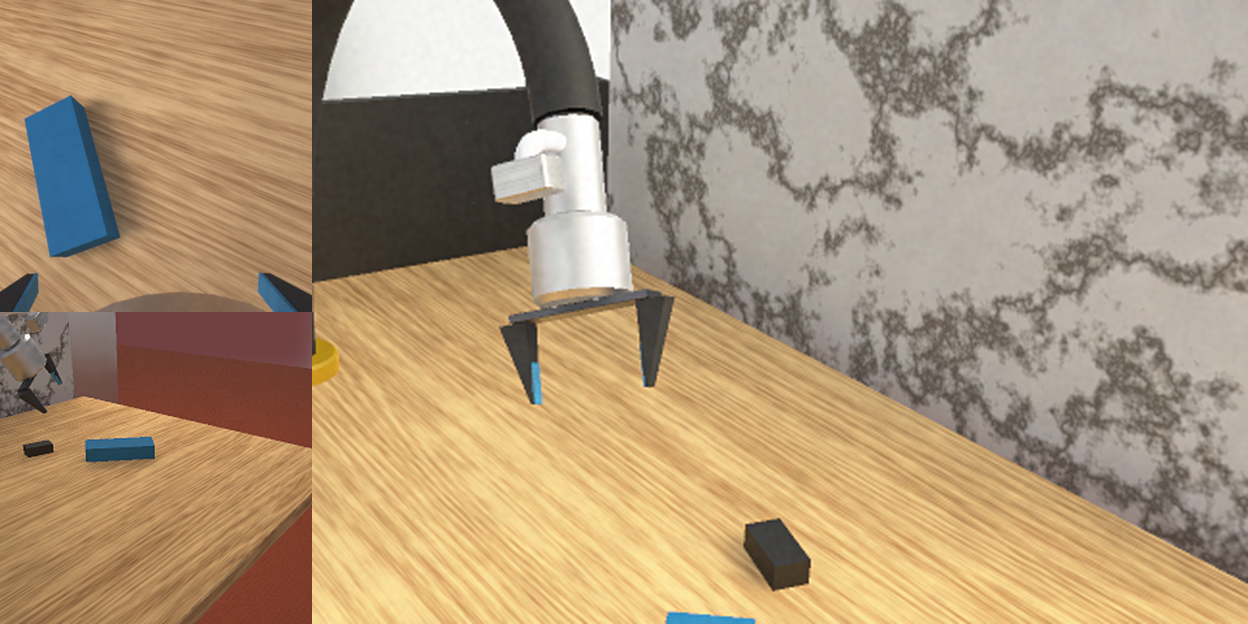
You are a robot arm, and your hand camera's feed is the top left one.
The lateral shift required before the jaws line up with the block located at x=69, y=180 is 60 millimetres left.
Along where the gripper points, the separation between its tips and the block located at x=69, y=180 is 183 millimetres.
